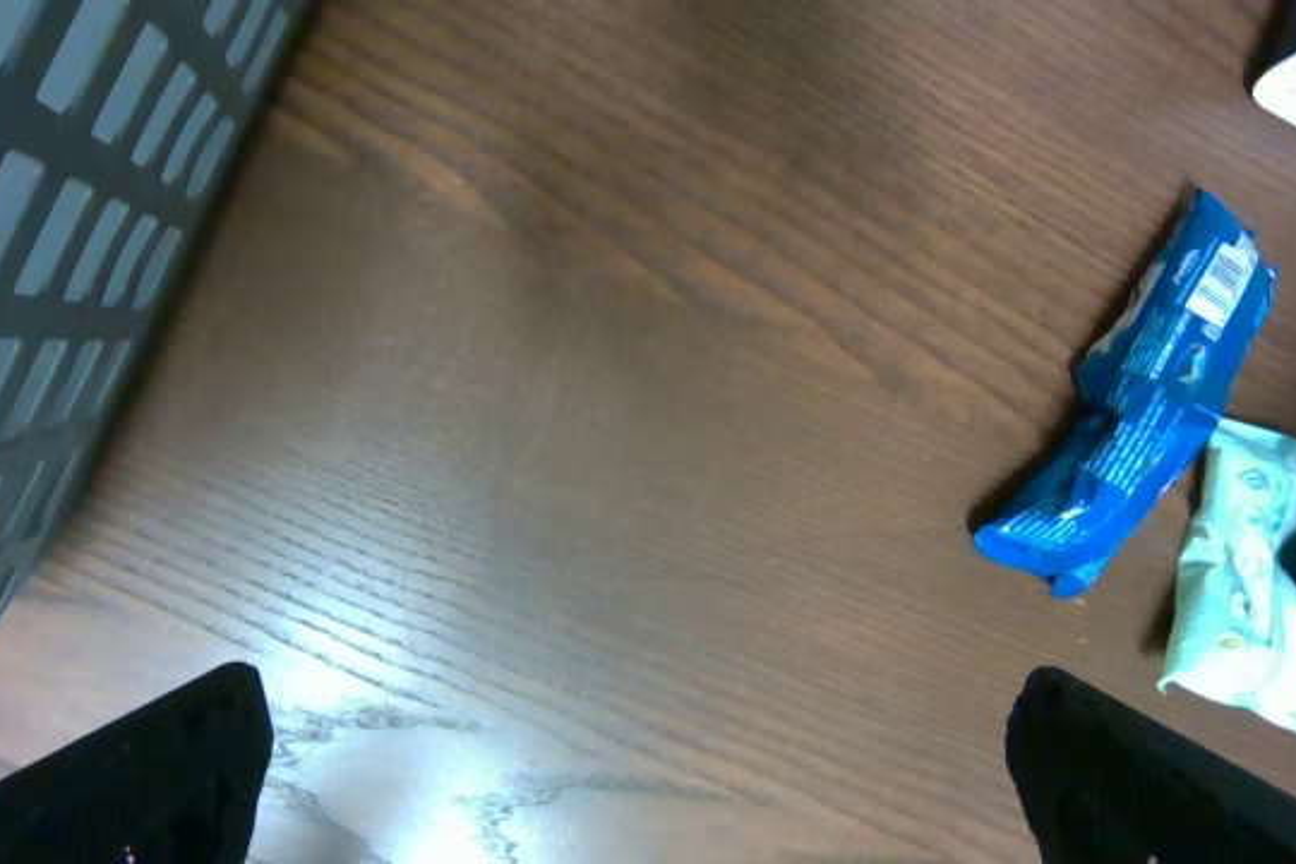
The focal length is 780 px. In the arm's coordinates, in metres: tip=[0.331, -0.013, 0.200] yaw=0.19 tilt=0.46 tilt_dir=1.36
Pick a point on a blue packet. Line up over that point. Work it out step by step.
Blue packet: pixel (1160, 368)
Spot straight below the gripper: (526, 504)
Gap right in the picture ≈ 0.240 m
Gap up in the picture ≈ 0.054 m
Picture right, in the arm's axes = (cos(yaw), sin(yaw)) = (cos(0.19), sin(0.19)) = (0.982, 0.189)
Picture up, in the arm's axes = (-sin(yaw), cos(yaw)) = (-0.189, 0.982)
Move = gap right * picture right + gap up * picture up = 0.240 * (0.982, 0.189) + 0.054 * (-0.189, 0.982) = (0.225, 0.098) m
Target = tip + move = (0.331, -0.013) + (0.225, 0.098) = (0.556, 0.085) m
Distance to move = sqrt(0.225^2 + 0.098^2) = 0.245 m
Lined up before moving (within 0.02 m)? 0.245 >= 0.02, so no
